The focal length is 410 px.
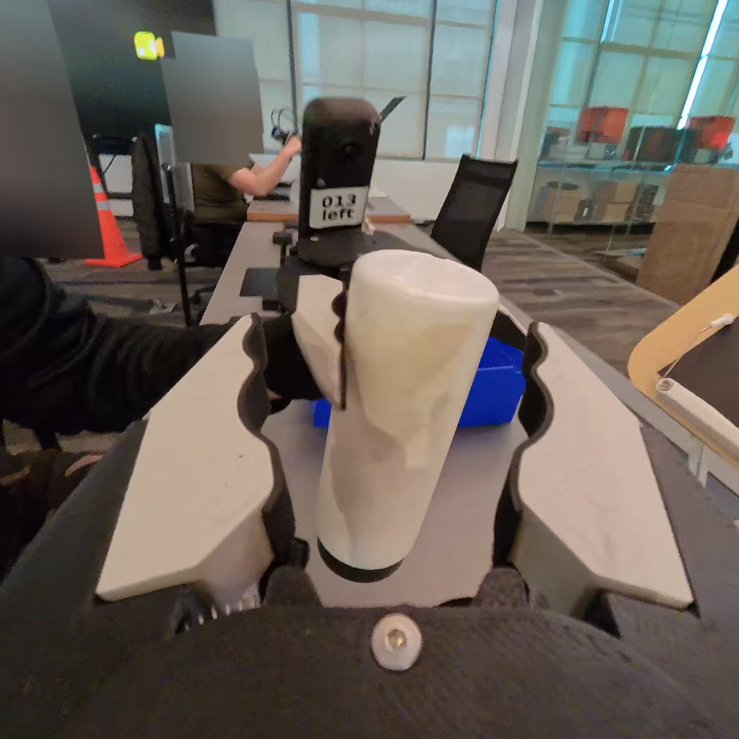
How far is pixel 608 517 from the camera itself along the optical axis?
0.219 ft

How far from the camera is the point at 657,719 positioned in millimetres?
43

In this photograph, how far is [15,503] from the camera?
1.408ft

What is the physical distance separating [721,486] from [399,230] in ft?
5.047

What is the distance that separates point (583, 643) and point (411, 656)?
2.1cm

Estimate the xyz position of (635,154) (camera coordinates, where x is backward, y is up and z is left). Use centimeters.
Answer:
(-469.8, 260.9, -322.3)

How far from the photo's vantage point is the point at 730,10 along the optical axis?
420.7 centimetres

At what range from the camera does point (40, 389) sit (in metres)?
0.393

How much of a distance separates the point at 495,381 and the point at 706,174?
3347 mm

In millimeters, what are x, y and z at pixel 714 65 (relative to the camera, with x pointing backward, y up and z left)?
(-4438, 3541, -4017)

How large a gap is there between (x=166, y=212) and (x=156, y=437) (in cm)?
245.4

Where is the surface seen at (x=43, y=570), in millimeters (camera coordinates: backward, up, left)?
(-64, -29, 47)

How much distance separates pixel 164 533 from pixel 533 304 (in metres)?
3.155

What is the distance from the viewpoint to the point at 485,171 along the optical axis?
1.687 m

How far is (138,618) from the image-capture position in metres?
0.058

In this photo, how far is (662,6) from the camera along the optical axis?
426.3cm

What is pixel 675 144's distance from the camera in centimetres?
466.0

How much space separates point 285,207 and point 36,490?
5.764 ft
